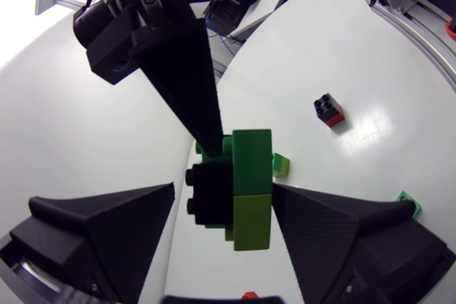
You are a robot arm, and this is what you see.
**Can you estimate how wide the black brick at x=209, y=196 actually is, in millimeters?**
approximately 19 mm

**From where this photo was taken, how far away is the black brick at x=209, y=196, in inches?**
approximately 3.5 in

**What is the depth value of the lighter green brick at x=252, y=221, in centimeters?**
approximately 8.7 cm

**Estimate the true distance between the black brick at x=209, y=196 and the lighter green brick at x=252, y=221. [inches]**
approximately 1.0 in

